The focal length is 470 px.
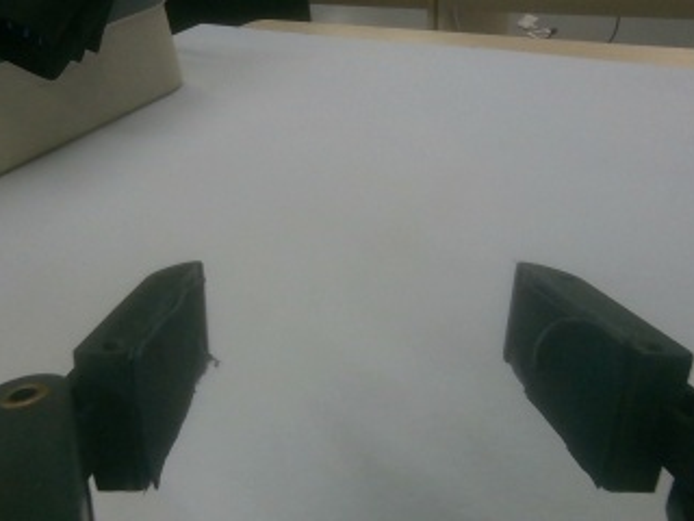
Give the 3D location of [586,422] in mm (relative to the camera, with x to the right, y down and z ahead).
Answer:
(38, 26, 77)

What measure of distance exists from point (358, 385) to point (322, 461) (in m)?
0.031

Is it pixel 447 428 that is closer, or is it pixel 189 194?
pixel 447 428

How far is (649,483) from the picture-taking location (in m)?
0.074

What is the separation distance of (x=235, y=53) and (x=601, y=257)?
1.439 feet

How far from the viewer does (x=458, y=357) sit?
181 mm

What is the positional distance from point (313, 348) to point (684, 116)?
0.266 meters

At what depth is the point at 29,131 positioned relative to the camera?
1.162 feet

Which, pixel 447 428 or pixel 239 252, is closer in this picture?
pixel 447 428

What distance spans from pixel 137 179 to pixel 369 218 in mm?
174

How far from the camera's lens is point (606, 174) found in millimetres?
258

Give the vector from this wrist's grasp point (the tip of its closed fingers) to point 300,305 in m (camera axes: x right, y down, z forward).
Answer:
(-0.022, 0.013, 0.098)

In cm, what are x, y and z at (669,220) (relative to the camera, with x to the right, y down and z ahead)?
(14.7, -1.8, 22.5)

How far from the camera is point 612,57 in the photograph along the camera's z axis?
416 millimetres

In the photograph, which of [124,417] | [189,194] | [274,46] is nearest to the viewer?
[124,417]

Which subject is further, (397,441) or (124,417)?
(397,441)

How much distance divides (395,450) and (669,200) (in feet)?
0.603

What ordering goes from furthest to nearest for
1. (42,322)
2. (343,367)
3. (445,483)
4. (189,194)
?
(189,194)
(42,322)
(343,367)
(445,483)

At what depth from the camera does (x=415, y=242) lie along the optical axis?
0.770ft

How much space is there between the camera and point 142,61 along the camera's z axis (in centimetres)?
40.4

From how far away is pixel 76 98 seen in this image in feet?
1.223

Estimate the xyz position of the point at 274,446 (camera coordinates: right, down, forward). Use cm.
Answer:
(-2.5, 6.4, 16.1)

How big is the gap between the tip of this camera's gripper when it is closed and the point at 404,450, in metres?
0.072

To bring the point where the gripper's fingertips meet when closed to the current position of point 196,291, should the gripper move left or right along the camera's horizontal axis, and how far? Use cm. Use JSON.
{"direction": "left", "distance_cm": 3.1}

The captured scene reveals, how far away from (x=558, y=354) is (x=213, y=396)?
5.30 inches

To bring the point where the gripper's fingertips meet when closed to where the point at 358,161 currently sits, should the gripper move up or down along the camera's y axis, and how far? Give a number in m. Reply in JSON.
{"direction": "up", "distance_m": 0.069}

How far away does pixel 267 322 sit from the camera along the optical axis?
8.07 inches
